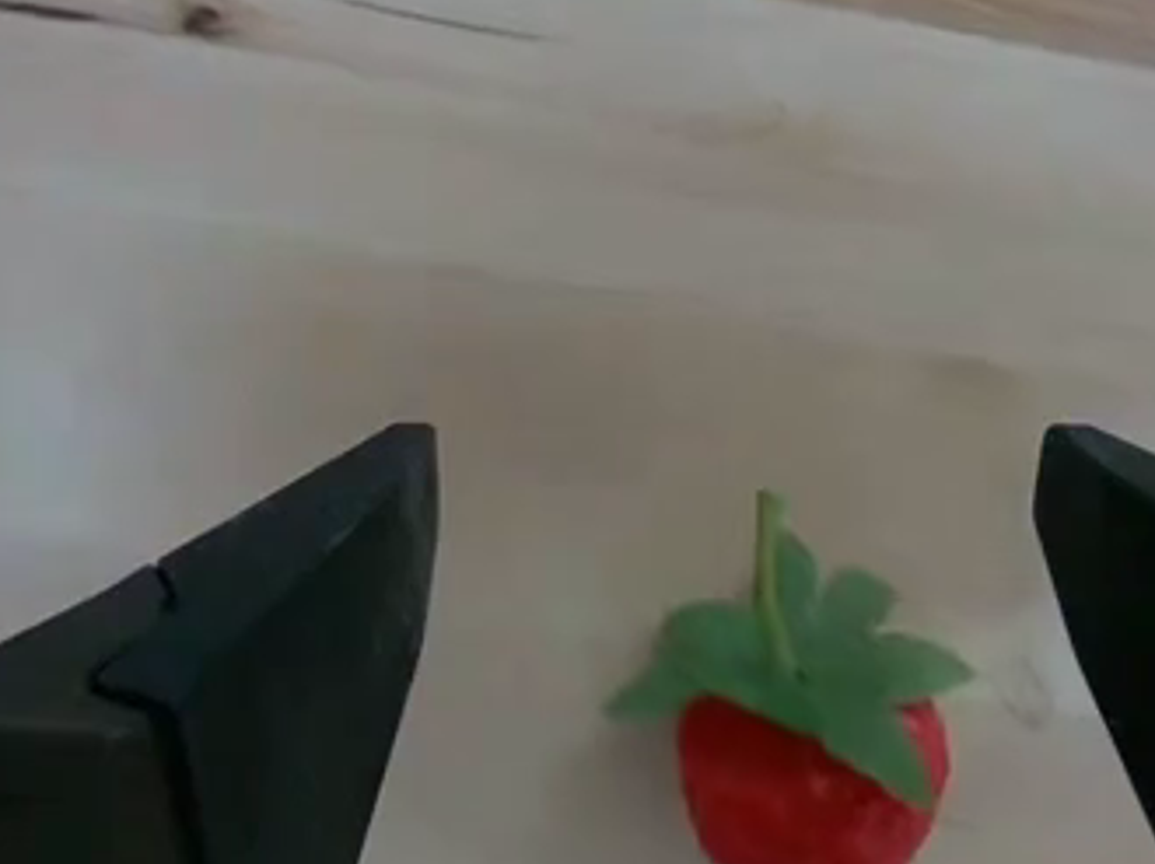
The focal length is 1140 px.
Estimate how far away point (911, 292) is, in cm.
15.3
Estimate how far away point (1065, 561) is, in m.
0.102
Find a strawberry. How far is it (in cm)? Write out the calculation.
Position in the image: (796, 683)
Endpoints: (666, 620), (932, 819)
Span in the image = √((932 - 666)² + (819 - 620)²) = 332 px
Actual span ≈ 3.9 cm
Distance from the camera = focal length × actual span / span in the image = 1140 × 3.9 / 332 = 13.4 cm
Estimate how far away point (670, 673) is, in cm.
14.6
